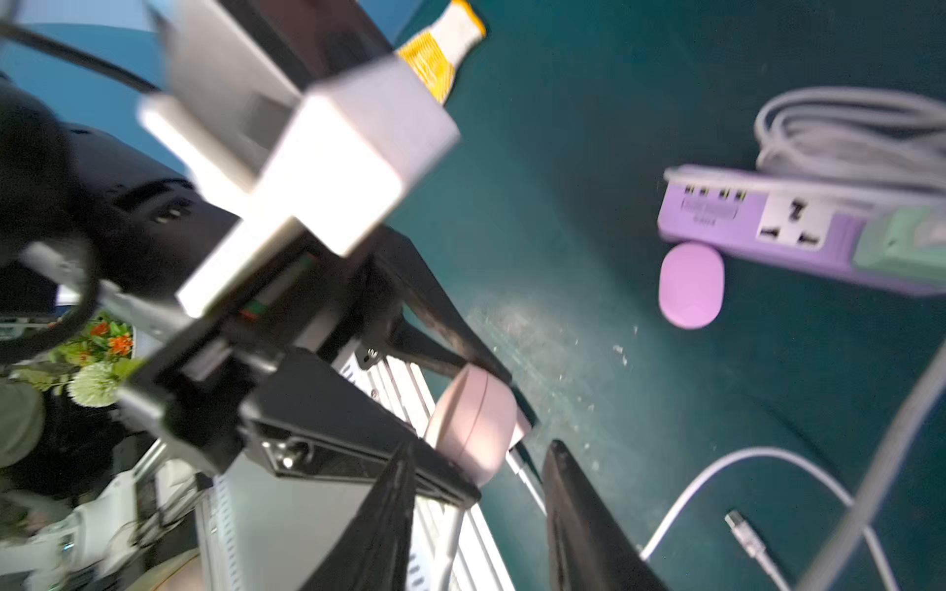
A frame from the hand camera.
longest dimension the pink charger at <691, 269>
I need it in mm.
About 61 mm
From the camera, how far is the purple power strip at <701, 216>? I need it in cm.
About 24.8 cm
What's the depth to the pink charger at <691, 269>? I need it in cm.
About 25.2 cm
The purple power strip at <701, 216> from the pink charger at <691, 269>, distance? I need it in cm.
About 3.8 cm
